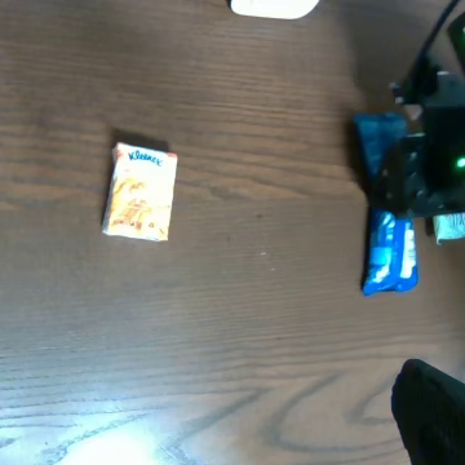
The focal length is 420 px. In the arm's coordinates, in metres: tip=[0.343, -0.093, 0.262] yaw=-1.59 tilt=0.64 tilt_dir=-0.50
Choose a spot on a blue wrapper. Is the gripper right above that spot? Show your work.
Blue wrapper: pixel (382, 128)
Where the gripper would land: (85, 303)
Gap right in the picture: about 0.293 m
Gap up in the picture: about 0.177 m
Picture right, in the arm's axes = (cos(yaw), sin(yaw)) = (cos(-1.59), sin(-1.59)) = (-0.019, -1.000)
Picture up, in the arm's axes = (-sin(yaw), cos(yaw)) = (1.000, -0.019)
Move = gap right * picture right + gap up * picture up = 0.293 * (-0.019, -1.000) + 0.177 * (1.000, -0.019) = (0.171, -0.296) m
Target = tip + move = (0.343, -0.093) + (0.171, -0.296) = (0.514, -0.389) m
Distance to move = sqrt(0.171^2 + (-0.296)^2) = 0.342 m
Lined up (within 0.02 m)? 0.342 >= 0.02, so no
